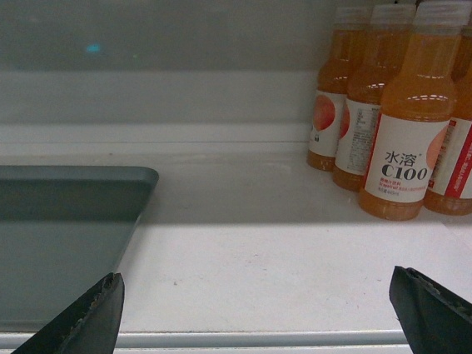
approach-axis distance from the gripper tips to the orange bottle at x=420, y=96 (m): 0.24
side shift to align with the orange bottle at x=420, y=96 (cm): right 17
